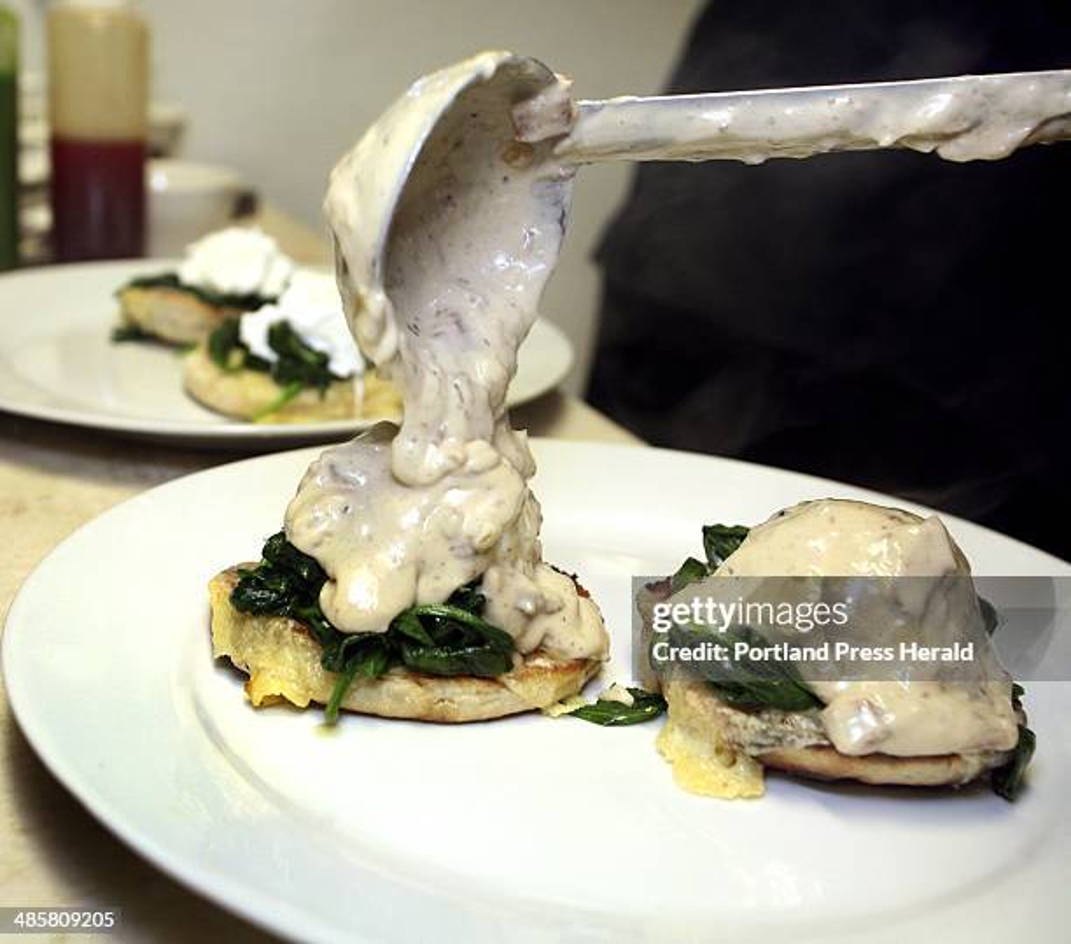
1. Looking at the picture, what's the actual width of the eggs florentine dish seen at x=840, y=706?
roughly 0.089 m
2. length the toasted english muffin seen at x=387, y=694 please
roughly 0.088 m
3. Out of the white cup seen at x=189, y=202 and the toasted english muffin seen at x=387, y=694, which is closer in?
the toasted english muffin
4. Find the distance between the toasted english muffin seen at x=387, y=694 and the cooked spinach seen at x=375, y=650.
roughly 0.011 m
